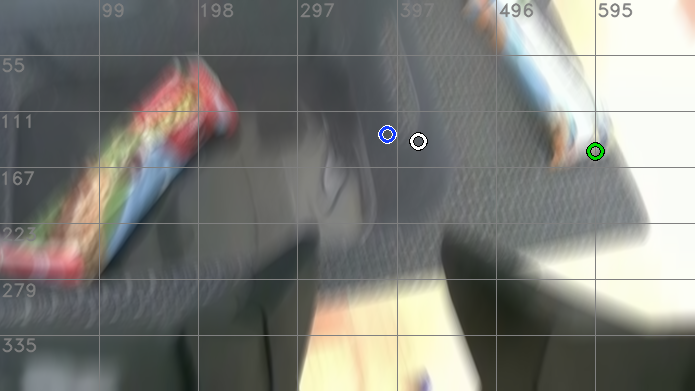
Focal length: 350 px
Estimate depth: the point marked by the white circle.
209 mm
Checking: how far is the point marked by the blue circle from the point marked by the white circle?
19 mm
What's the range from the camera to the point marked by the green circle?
226 mm
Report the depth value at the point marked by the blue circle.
208 mm
